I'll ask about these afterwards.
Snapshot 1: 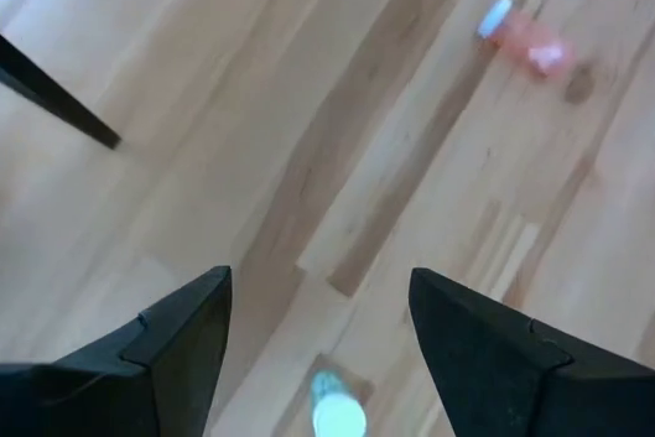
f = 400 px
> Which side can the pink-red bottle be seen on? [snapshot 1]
right
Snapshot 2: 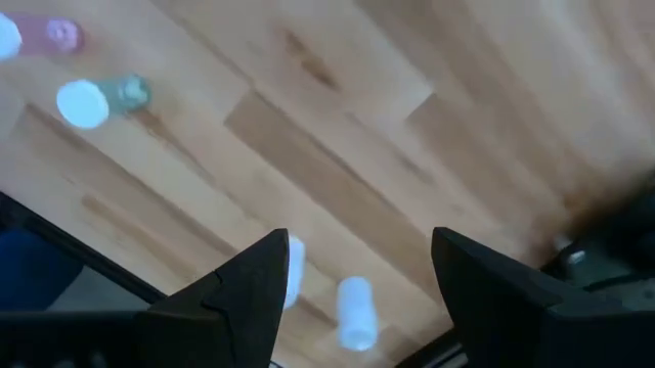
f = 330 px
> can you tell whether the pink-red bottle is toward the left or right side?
left
